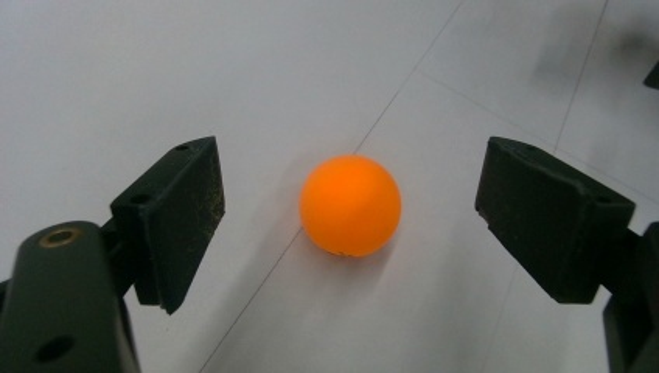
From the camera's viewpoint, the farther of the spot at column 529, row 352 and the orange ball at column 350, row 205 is the spot at column 529, row 352.
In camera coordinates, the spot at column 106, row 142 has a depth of 15.2 centimetres.
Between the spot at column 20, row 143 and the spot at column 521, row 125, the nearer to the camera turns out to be the spot at column 20, row 143.
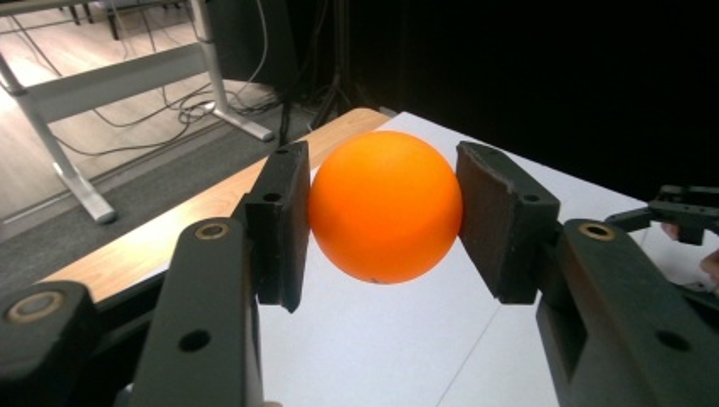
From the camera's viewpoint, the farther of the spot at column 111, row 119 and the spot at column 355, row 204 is the spot at column 111, row 119.
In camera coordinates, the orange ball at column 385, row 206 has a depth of 9.6 centimetres.
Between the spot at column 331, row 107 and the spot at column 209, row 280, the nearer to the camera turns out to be the spot at column 209, row 280.
